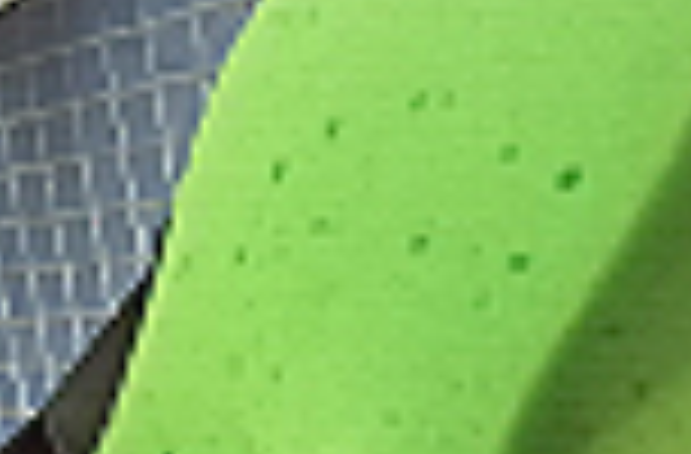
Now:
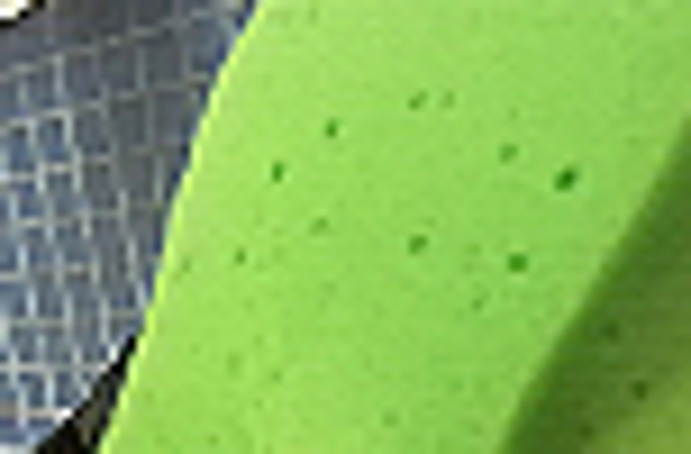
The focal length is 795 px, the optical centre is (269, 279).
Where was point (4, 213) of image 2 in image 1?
out of view
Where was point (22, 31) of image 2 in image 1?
out of view
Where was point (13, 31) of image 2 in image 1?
out of view
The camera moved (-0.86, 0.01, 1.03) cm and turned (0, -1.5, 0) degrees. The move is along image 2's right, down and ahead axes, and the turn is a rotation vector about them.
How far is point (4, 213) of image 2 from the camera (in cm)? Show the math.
In image 1: out of view, so can't triangulate
Depth ≈ 87.2 cm
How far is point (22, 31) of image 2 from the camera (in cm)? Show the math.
In image 1: out of view, so can't triangulate
Depth ≈ 80.3 cm
